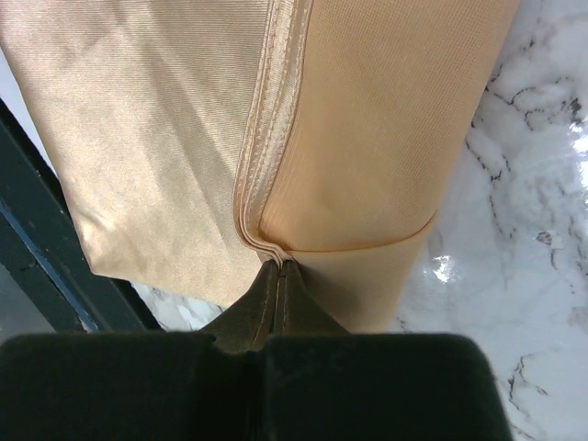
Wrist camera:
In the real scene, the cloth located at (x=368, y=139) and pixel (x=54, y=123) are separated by 14.8 cm, point to point.
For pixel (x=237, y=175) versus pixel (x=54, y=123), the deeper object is pixel (x=54, y=123).
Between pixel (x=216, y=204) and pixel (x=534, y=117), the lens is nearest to pixel (x=534, y=117).
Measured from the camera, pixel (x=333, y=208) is 12.7 cm away.
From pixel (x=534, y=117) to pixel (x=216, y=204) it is 11.5 cm.
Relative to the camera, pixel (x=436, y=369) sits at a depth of 3.1 cm.
